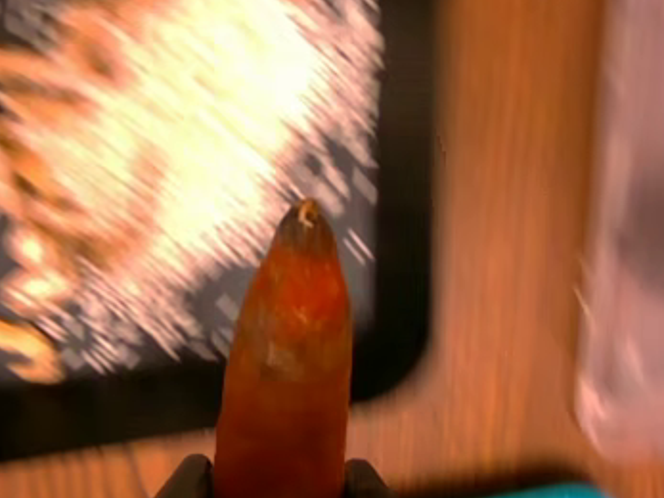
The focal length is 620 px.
Q: Pixel (615, 77) and pixel (278, 163): which one is nearer to the camera? Answer in a sentence.
A: Comparing pixel (615, 77) with pixel (278, 163), the nearer to the camera is pixel (278, 163).
Q: Which one is farther, camera-wise: pixel (190, 475) or pixel (659, 169)? Answer in a sentence.
A: Between pixel (190, 475) and pixel (659, 169), the more distant from the lens is pixel (659, 169).
Q: What's the camera's distance to pixel (175, 209) in centimeters? Answer in a sentence.
A: The depth at pixel (175, 209) is 21 centimetres.
Q: Looking at this photo, what's the depth of pixel (2, 94) in centimeters? Answer in a sentence.
A: From where the picture was taken, pixel (2, 94) is about 19 centimetres away.
